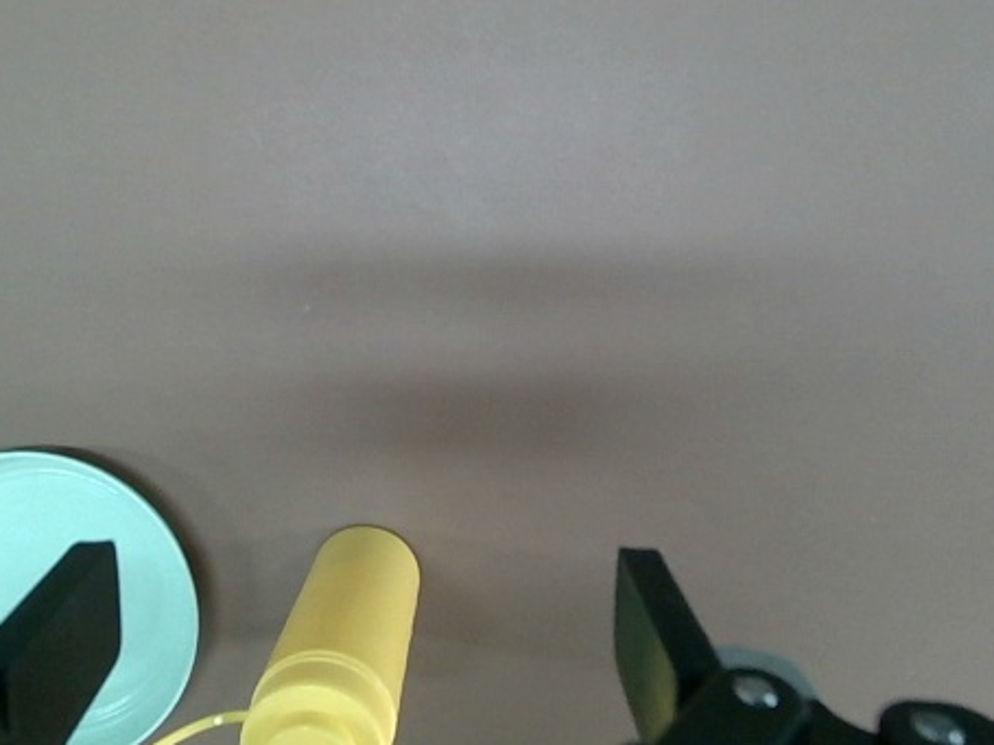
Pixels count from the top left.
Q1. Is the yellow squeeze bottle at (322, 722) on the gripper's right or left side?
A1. left

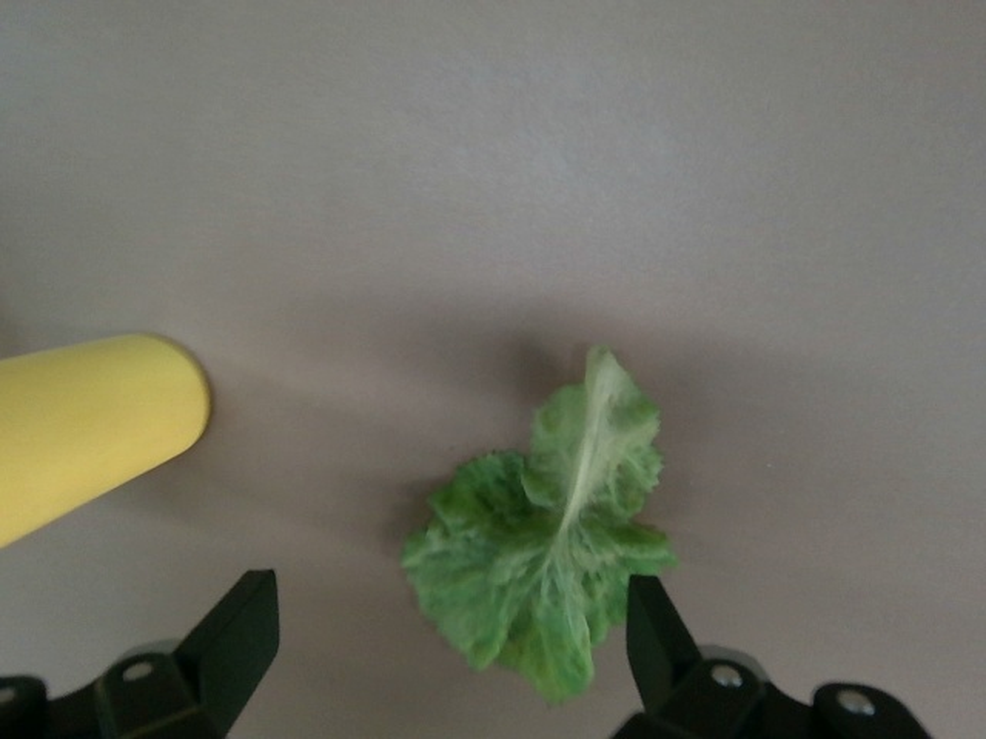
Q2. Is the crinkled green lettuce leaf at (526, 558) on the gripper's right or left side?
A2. right

